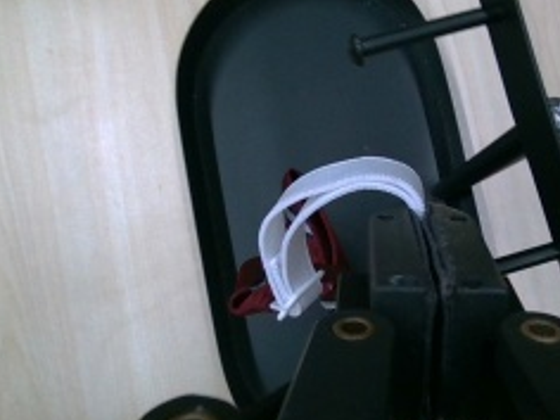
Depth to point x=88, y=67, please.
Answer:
approximately 34.1 cm
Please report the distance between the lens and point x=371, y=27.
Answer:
approximately 32.1 cm
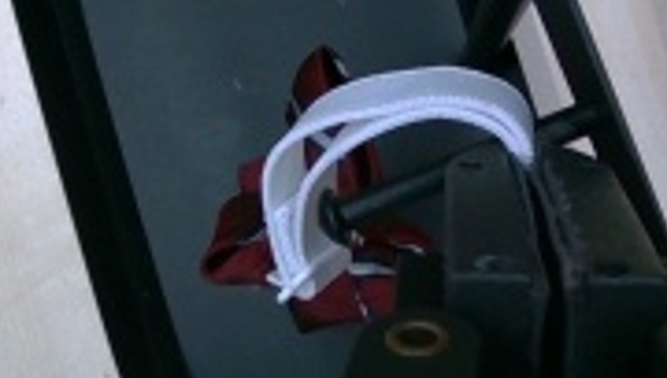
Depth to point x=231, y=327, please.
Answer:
approximately 29.7 cm
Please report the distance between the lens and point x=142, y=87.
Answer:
approximately 30.0 cm
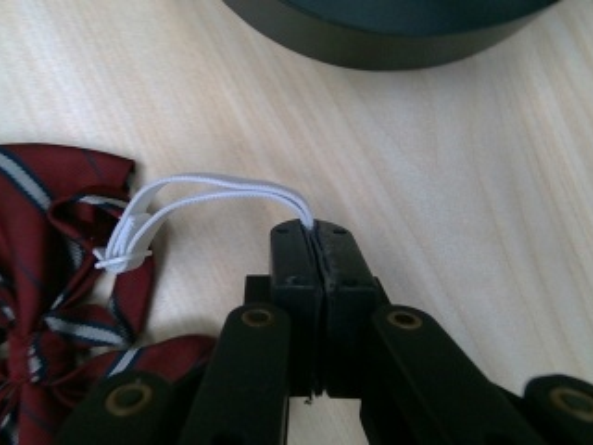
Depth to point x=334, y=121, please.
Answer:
approximately 13.5 cm
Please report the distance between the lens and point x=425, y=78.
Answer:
approximately 13.6 cm
